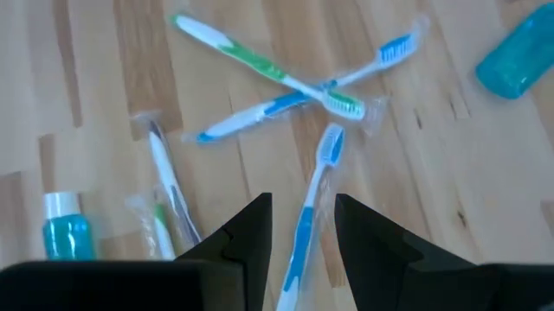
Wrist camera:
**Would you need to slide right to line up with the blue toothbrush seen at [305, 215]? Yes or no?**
yes

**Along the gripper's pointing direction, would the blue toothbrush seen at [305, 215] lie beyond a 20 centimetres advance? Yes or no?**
no

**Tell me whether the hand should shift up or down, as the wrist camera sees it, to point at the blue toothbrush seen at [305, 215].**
down

